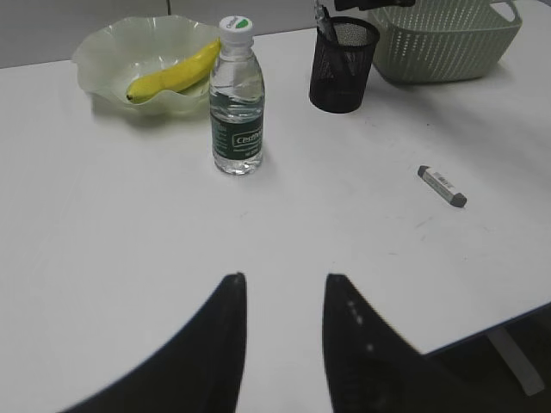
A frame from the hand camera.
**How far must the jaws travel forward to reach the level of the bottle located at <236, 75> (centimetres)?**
32.2

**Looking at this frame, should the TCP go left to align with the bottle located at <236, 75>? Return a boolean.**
True

